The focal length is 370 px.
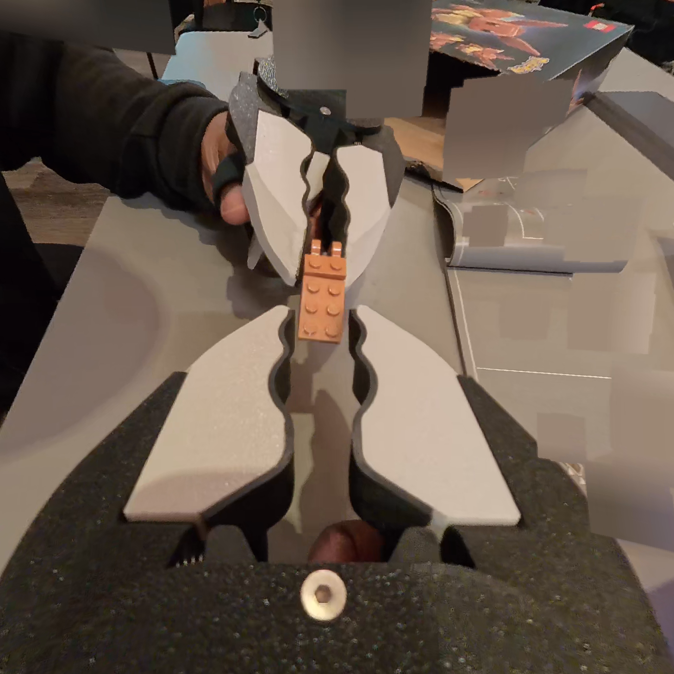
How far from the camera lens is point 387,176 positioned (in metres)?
0.19

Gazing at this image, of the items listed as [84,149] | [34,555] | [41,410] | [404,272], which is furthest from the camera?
[84,149]

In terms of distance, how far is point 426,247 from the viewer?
318 mm

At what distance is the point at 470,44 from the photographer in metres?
0.41

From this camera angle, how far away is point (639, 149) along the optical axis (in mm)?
441

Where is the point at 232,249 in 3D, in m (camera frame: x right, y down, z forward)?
(-0.088, -0.072, 0.305)

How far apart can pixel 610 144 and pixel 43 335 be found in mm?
594

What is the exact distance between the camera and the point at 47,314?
0.26 m

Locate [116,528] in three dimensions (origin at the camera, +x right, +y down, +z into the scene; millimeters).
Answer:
(-36, 31, 59)

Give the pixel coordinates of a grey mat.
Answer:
(552, 326)

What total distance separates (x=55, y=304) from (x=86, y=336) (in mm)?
63

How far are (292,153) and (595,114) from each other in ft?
1.71

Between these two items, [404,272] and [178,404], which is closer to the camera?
[178,404]

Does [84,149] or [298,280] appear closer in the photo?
[298,280]

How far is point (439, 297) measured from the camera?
28.3 centimetres

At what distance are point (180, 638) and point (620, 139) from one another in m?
0.60

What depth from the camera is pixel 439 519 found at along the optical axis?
0.210 feet

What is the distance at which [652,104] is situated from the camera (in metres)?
0.52
